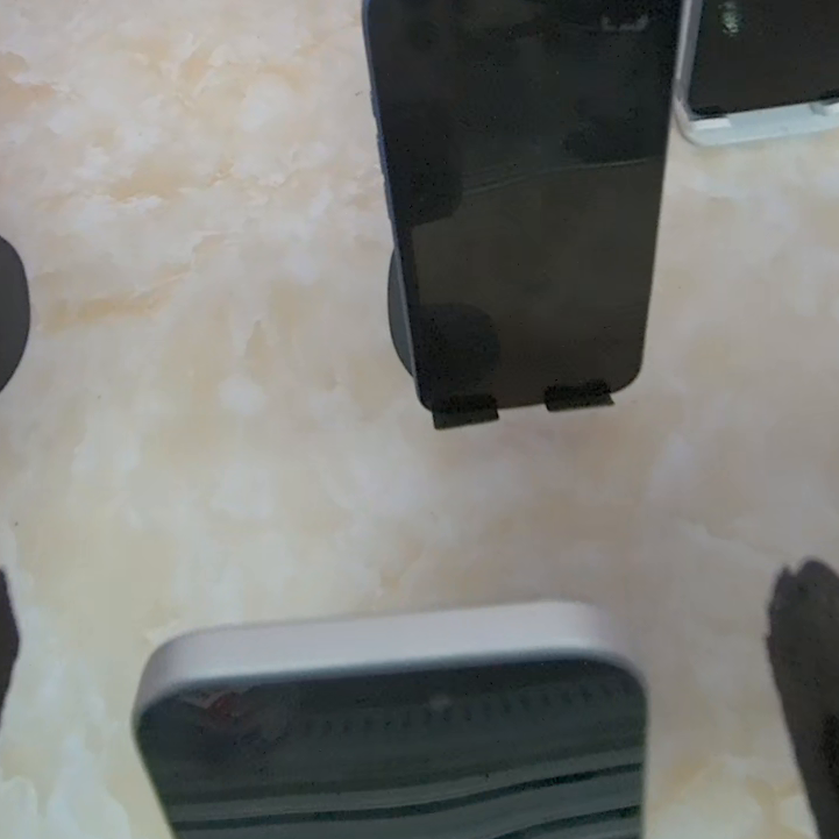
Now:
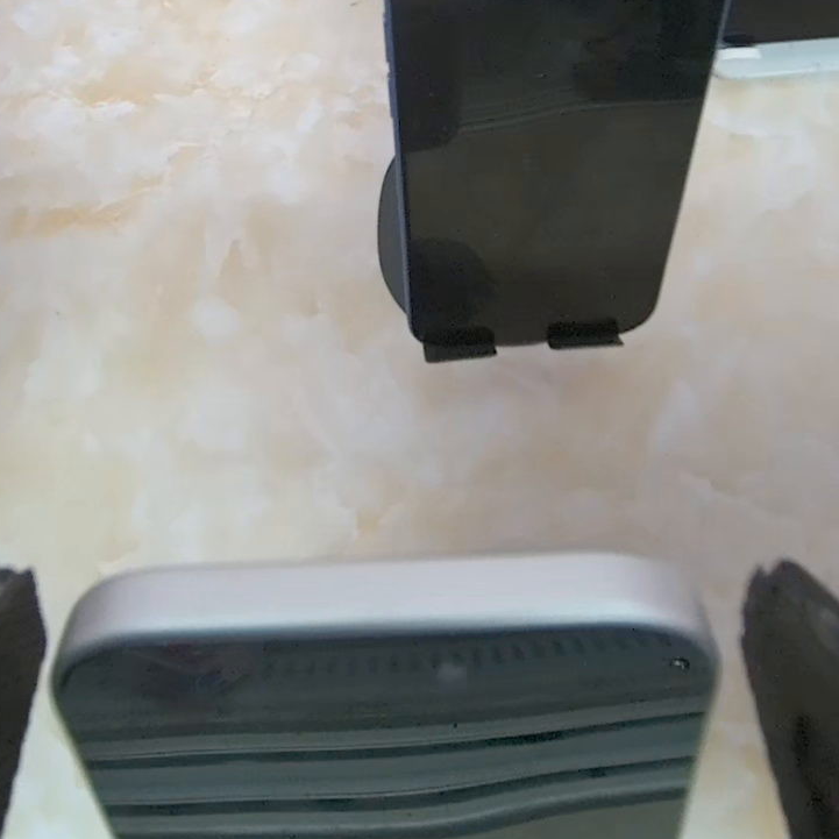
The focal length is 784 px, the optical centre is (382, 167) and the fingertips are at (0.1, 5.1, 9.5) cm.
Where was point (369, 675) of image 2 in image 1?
[402, 732]
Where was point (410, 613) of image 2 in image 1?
[408, 657]
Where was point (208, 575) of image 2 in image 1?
[244, 633]
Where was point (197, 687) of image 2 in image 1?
[239, 747]
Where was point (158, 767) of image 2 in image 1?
[214, 829]
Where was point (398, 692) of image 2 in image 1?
[429, 748]
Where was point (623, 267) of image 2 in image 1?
[604, 337]
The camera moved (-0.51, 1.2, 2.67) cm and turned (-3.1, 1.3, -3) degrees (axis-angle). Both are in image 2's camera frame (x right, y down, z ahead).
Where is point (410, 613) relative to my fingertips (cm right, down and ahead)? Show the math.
Match in image 1: (408, 657)
Lens distortion: small
Corrected for the turn = (408, 657) rotated by (3.1, -1.3, 3) degrees = (366, 600)
Disparity in x = 366 - 410 = -44 px
Pixels from centre = 366 - 382 = -16 px
Depth = (focal length · move right - pixels from centre · move ahead) / disparity = (784 · (-0.51) - (-16) · 2.67) / (-44) = (-399.84 - (-42.72)) / (-44) = -357.12 / (-44) = 8.1 cm
Right of the camera ≈ 0.3 cm
Down from the camera ≈ 4.3 cm
Offset = (right, down, depth) - fingertips = (0.3, 4.3, 8.1) - (0.1, 5.1, 9.5) = (0.2, -0.8, -1.4) cm
If I closed now, would that point be between the fingertips? maybe
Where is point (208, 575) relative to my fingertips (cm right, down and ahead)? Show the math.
Match in image 1: (244, 633)
Lens distortion: small
Corrected for the turn = (244, 633) rotated by (3.1, -1.3, 3) degrees = (207, 571)
Disparity in y = 571 - 575 = -4 px, too small to triangulate
Depth by eye ≈ 8.2 cm
Right of the camera ≈ -1.8 cm
Down from the camera ≈ 4.0 cm
Offset = (right, down, depth) - fingertips = (-1.8, 4.0, 8.2) - (0.1, 5.1, 9.5) = (-1.9, -1.1, -1.3) cm
If I closed now, would that point be between the fingertips? maybe
